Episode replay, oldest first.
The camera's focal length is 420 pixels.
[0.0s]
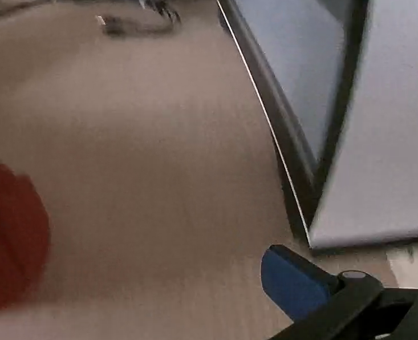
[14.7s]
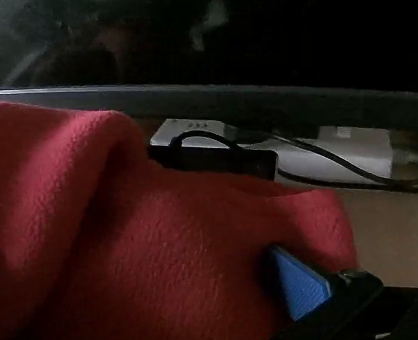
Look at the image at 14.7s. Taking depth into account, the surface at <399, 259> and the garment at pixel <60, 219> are 8.2 in apart.
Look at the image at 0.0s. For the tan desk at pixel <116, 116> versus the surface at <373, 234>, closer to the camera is the surface at <373, 234>.
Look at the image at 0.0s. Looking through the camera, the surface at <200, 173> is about 11.4 in away.
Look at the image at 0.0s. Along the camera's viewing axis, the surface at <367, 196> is 8.3 in out.
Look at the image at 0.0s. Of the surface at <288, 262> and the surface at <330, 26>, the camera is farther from the surface at <330, 26>.
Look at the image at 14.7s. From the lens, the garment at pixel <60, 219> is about 5.0 in away.
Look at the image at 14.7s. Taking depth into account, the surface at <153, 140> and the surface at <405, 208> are 7.3 in apart.
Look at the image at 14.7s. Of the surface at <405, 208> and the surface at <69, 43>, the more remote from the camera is the surface at <405, 208>.
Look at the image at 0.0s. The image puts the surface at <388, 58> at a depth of 6.4 in.
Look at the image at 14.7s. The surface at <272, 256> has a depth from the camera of 4.9 in.
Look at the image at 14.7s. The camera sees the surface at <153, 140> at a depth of 11.7 in.
